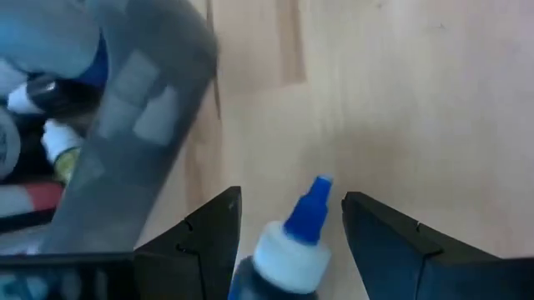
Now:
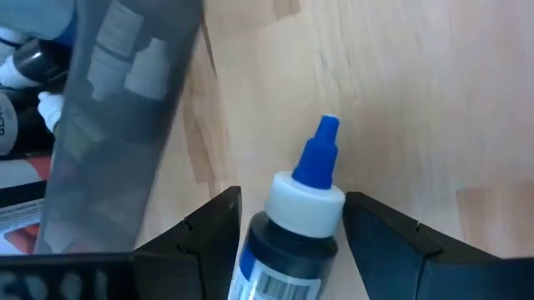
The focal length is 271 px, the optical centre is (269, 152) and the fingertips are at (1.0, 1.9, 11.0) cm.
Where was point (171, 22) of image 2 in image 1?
[185, 76]
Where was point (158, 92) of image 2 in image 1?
[163, 137]
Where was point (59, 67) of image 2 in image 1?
[69, 99]
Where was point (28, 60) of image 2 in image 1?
[42, 91]
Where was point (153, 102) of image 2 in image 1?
[157, 147]
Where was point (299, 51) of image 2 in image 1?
[301, 115]
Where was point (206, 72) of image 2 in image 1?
[212, 122]
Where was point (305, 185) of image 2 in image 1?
[295, 241]
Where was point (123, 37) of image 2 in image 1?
[138, 85]
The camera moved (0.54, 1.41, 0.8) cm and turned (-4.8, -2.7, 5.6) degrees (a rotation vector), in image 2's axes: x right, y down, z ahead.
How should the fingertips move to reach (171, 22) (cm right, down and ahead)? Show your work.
In image 1: (185, 76)
Lens distortion: small
With the camera's turn undone = (185, 76) rotated by (4.8, 2.7, -5.6) degrees = (189, 60)
Shift in y = 60 - 22 = 38 px
Pixels from centre = 60 - 152 = -92 px
Depth = (focal length · move down - pixels from centre · move ahead) / shift = (271 · 1.41 - (-92) · 0.8) / 38 = (382.11 - (-73.6)) / 38 = 455.71 / 38 = 12.0 cm
Right of the camera = (x - centre x) · depth / focal length = (171 - 269) · 12.0 / 271 = -4.3 cm
Down from the camera = (y - centre y) · depth / focal length = (22 - 152) · 12.0 / 271 = -5.8 cm
From the fingertips = (right, down, depth) - fingertips = (-4.3, -5.8, 12.0) - (1.0, 1.9, 11.0) = (-5.3, -7.7, 1.0) cm
Between the fingers? no
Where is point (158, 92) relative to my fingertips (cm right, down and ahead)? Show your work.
In image 1: (163, 137)
Lens distortion: small
With the camera's turn undone = (163, 137) rotated by (4.8, 2.7, -5.6) degrees = (175, 124)
Shift in y = 124 - 92 = 32 px
Pixels from centre = 124 - 152 = -28 px
Depth = (focal length · move down - pixels from centre · move ahead) / shift = (271 · 1.41 - (-28) · 0.8) / 32 = (382.11 - (-22.4)) / 32 = 404.51 / 32 = 12.6 cm
Right of the camera = (x - centre x) · depth / focal length = (158 - 269) · 12.6 / 271 = -5.2 cm
Down from the camera = (y - centre y) · depth / focal length = (92 - 152) · 12.6 / 271 = -2.8 cm
From the fingertips = (right, down, depth) - fingertips = (-5.2, -2.8, 12.6) - (1.0, 1.9, 11.0) = (-6.2, -4.7, 1.6) cm
Between the fingers? no
